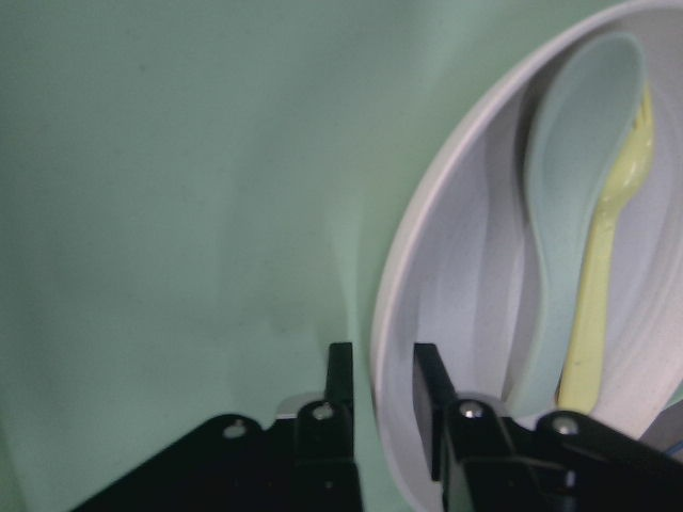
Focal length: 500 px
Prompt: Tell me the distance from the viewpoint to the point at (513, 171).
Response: The camera is 16.7 centimetres from the point at (513, 171).

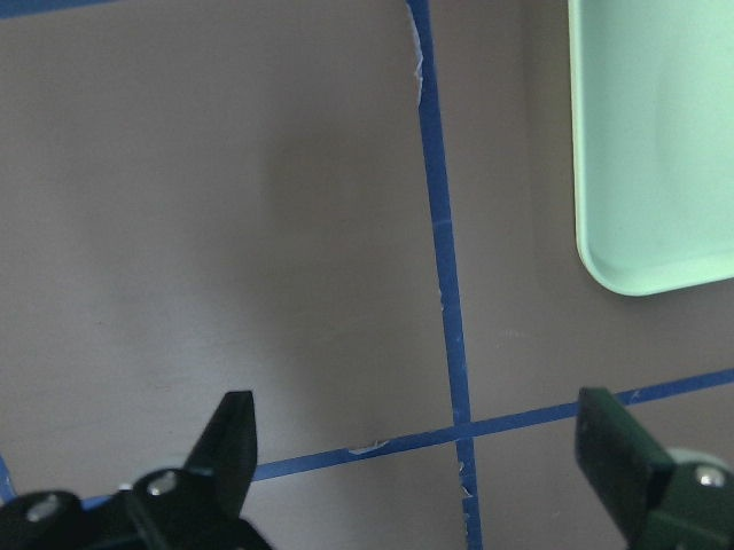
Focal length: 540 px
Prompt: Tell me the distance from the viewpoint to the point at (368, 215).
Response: The camera is 25.2 centimetres from the point at (368, 215).

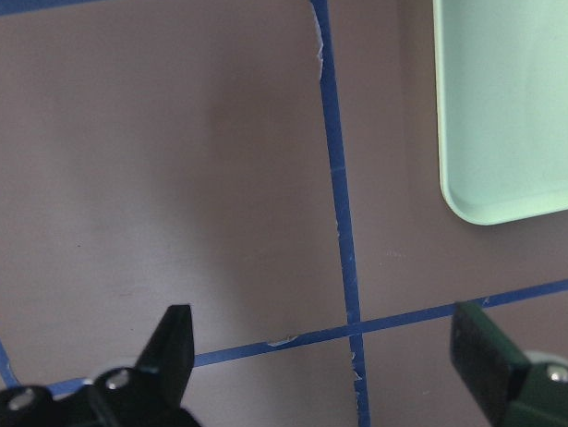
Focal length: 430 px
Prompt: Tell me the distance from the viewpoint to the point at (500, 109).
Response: The camera is 26.9 centimetres from the point at (500, 109).

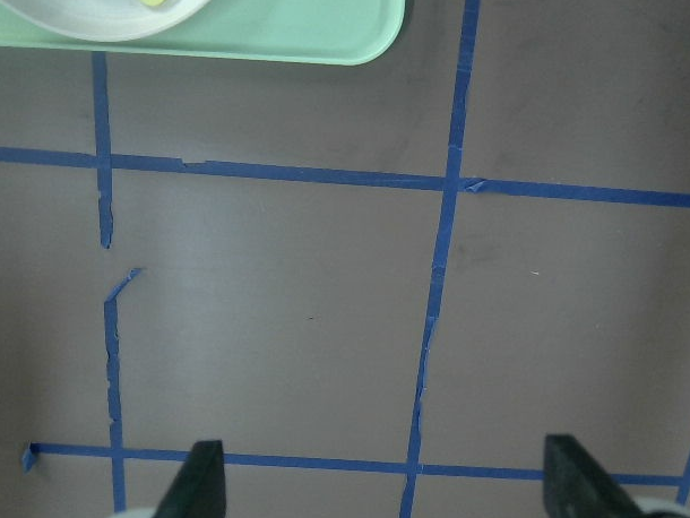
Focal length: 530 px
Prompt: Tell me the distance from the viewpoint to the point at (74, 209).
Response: The camera is 37.3 centimetres from the point at (74, 209).

